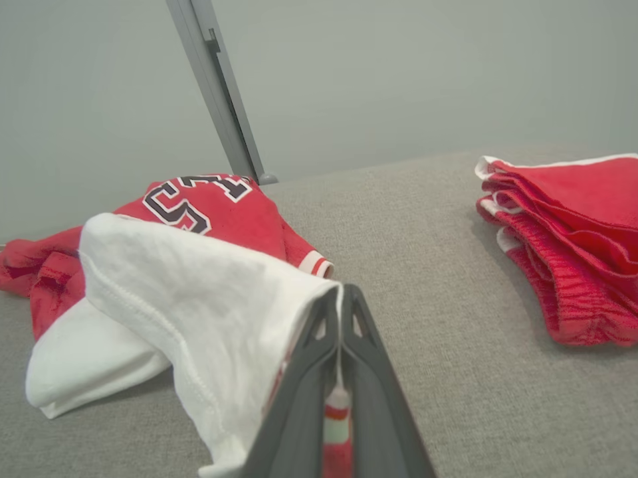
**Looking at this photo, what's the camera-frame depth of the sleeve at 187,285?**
I'd estimate 134 mm.

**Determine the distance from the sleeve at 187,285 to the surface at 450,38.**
Around 639 mm, point to point.

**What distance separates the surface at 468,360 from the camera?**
Approximately 165 mm.

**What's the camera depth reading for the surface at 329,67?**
606 mm, roughly.

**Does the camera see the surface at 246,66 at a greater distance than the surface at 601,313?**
Yes.

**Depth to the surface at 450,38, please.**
The camera is 577 mm from the surface at 450,38.

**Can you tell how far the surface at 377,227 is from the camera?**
274 mm or so.

